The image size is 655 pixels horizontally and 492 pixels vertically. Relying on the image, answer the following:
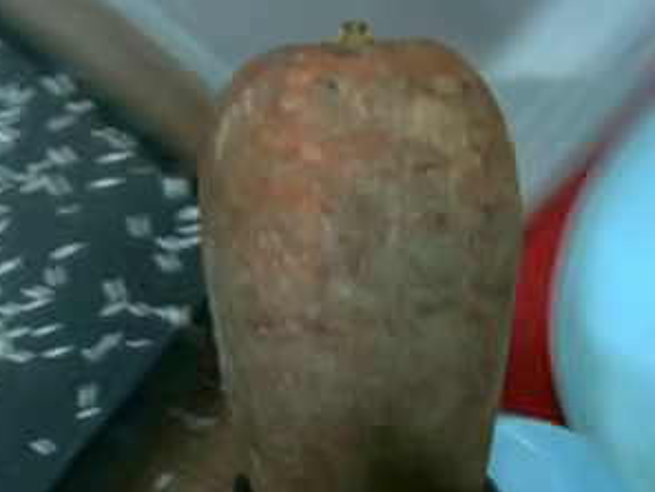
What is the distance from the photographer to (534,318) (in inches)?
9.69

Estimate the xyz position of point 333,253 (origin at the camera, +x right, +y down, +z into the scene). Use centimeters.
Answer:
(0.1, 0.1, 5.9)

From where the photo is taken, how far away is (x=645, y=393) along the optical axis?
250 mm

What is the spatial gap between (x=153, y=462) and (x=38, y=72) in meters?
0.131

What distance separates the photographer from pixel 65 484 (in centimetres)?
24.4

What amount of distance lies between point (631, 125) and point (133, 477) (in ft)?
0.671

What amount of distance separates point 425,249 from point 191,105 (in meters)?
0.183

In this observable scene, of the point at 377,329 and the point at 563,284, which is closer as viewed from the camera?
the point at 377,329

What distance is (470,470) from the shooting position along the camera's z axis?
2.92 inches

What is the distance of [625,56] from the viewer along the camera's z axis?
237mm

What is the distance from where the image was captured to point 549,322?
0.248 meters

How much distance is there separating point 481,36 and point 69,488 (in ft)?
0.663

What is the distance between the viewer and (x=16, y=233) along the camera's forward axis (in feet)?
0.760

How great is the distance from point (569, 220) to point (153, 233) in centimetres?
13.8

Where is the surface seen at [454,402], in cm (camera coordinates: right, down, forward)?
(1.2, 1.5, 6.9)

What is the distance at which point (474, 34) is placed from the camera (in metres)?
0.232

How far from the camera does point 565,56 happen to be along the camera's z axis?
0.769 feet

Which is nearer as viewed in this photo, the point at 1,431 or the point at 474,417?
the point at 474,417

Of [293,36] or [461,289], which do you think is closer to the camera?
[461,289]

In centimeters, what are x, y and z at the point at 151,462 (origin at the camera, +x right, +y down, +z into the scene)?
(-5.9, 7.3, 24.6)

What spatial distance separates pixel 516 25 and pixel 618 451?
15.1 centimetres
